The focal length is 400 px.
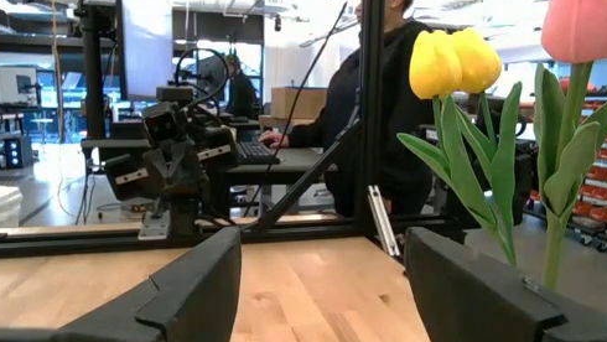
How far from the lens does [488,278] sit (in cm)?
7.5

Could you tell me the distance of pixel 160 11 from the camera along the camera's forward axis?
1472 millimetres

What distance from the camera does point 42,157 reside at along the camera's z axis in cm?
531.6

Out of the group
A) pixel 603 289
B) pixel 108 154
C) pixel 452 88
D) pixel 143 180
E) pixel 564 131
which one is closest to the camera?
pixel 564 131

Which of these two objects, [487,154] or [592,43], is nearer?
[592,43]

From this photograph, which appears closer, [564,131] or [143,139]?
[564,131]

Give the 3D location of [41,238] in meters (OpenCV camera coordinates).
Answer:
(-0.489, 0.126, 0.722)

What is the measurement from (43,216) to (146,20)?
2.85m

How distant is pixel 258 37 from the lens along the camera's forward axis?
5389 mm

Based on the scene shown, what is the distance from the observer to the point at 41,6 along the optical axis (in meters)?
5.30

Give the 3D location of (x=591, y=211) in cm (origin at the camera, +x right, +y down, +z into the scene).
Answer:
(254.0, 35.7, 360.1)

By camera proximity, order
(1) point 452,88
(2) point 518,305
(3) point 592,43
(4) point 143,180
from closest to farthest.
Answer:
(2) point 518,305
(3) point 592,43
(1) point 452,88
(4) point 143,180

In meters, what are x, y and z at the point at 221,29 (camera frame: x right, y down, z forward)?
(-1.108, -1.897, 5.384)

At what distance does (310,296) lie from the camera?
1.892ft

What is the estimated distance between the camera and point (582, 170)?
0.21m

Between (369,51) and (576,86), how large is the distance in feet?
2.09

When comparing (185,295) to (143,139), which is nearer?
(185,295)

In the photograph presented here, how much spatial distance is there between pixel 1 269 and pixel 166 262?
0.844 ft

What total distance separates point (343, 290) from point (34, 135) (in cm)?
605.3

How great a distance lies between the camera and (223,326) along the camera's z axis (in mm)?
87

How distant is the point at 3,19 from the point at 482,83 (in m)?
6.80

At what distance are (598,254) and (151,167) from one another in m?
3.71

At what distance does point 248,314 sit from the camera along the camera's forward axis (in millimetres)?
523
